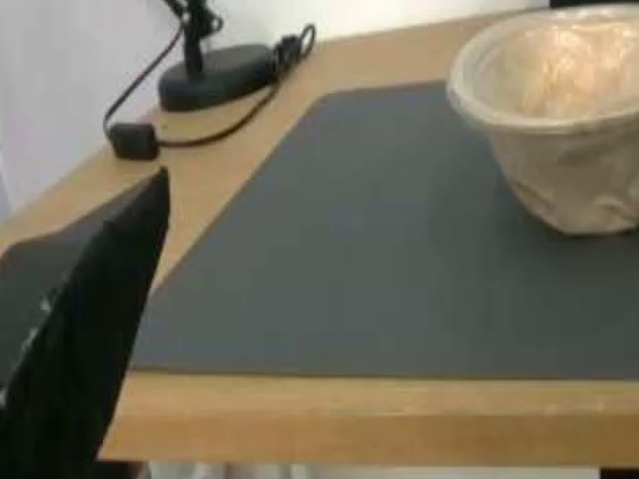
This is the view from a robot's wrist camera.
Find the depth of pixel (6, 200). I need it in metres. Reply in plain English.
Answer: From the lens, pixel (6, 200) is about 1.138 metres away.
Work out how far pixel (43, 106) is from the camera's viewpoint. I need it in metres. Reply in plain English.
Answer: Pixel (43, 106) has a depth from the camera of 1.074 metres.
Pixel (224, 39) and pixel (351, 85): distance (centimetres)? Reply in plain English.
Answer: From pixel (224, 39) to pixel (351, 85) it is 32.7 centimetres.
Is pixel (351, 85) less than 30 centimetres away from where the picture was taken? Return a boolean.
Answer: false
